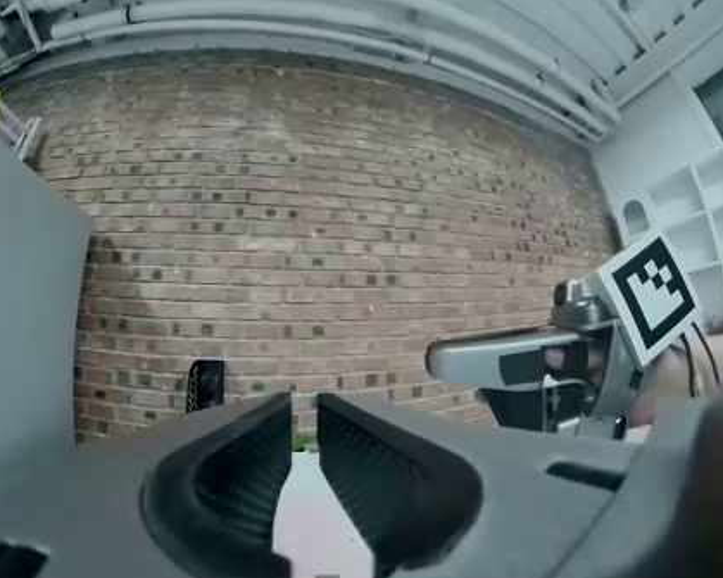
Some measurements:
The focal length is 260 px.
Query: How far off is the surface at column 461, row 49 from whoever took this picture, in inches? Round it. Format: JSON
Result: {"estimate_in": 44}
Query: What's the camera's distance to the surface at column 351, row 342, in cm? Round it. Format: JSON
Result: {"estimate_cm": 89}
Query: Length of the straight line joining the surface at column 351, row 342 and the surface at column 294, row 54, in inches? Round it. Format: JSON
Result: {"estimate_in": 56}
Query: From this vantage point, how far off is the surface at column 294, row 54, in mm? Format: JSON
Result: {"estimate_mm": 1016}
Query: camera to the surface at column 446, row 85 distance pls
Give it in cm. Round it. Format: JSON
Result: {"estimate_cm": 135}
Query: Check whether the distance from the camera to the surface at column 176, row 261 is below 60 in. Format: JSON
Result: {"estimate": true}
